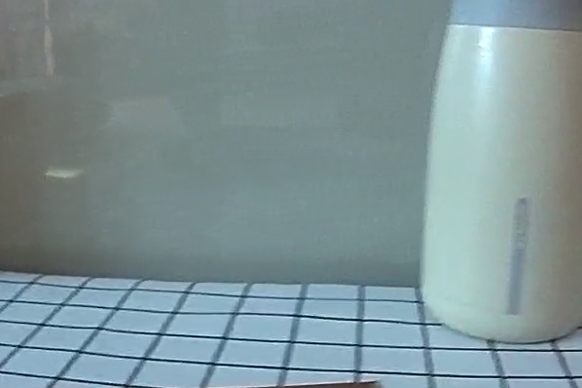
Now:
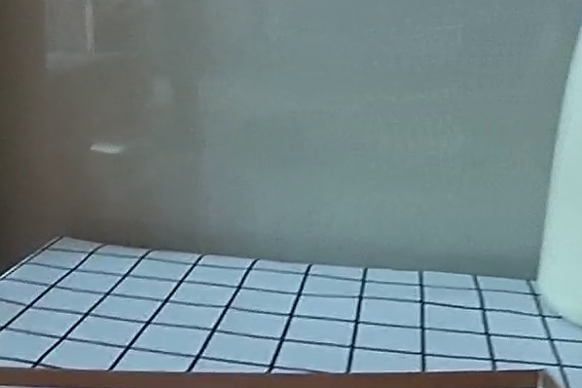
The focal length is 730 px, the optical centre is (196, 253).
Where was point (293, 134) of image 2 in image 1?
[173, 153]
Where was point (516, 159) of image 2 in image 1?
[400, 165]
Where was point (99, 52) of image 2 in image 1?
out of view
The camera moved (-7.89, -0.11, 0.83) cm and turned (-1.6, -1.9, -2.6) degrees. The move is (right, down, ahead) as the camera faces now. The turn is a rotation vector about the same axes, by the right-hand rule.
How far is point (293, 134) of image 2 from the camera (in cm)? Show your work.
Match in image 1: (173, 153)
Lens distortion: small
With the camera's turn undone = (173, 153) rotated by (1.6, 1.9, 2.6) degrees = (202, 132)
Shift in x = 202 - 293 = -91 px
Pixels from centre = 202 - 196 = 6 px
Depth = (focal length * move right - pixels from centre * move ahead) / shift = (730 * (-7.89) - 6 * 0.83) / (-91) = (-5759.7 - 4.98) / (-91) = -5764.68 / (-91) = 63.3 cm
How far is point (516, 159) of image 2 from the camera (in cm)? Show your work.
Match in image 1: (400, 165)
Lens distortion: too large to triangulate
Estimated depth: about 57.5 cm
